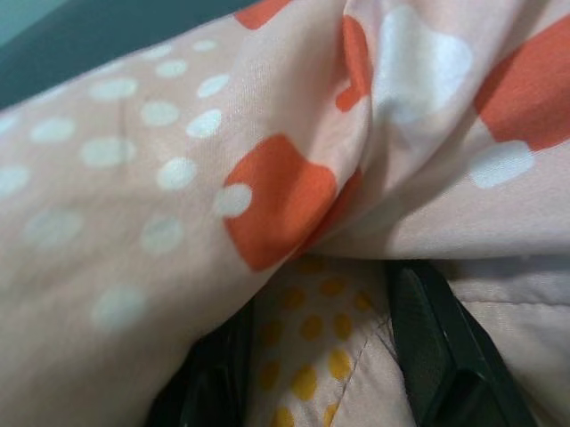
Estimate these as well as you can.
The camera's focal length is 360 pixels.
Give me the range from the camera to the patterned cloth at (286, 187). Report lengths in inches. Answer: The patterned cloth at (286, 187) sits about 2.6 inches away.
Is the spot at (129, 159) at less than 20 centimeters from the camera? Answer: yes
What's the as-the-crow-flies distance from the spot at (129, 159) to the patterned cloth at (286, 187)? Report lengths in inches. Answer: approx 1.2 inches
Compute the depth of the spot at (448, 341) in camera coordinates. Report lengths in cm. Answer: That's 6.8 centimeters.
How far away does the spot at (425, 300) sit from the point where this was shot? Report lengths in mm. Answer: Around 76 millimeters.
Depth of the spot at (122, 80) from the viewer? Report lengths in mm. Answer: Depth: 84 millimeters.
